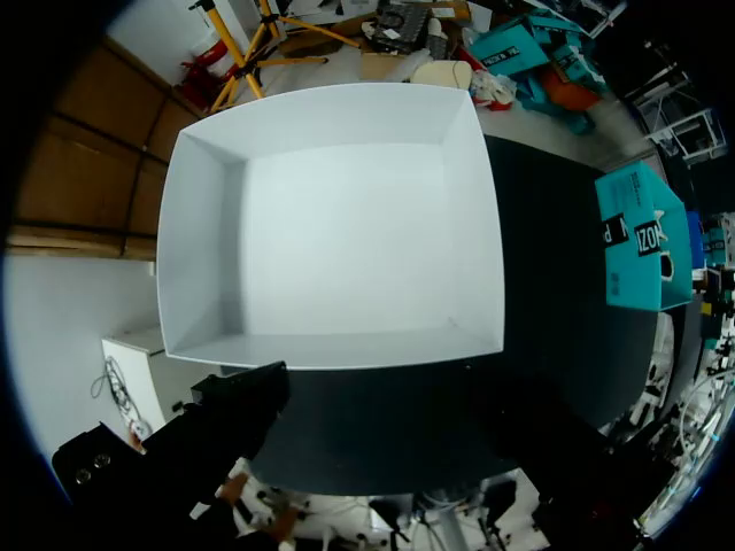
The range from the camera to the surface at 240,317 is thirteen inches.
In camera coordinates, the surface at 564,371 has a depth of fourteen inches.
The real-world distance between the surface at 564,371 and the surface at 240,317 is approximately twenty-four inches.
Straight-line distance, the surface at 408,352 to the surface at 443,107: twelve inches.
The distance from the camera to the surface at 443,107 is nine inches.
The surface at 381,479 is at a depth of fourteen inches.
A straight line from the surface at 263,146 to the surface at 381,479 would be twenty-four inches long.
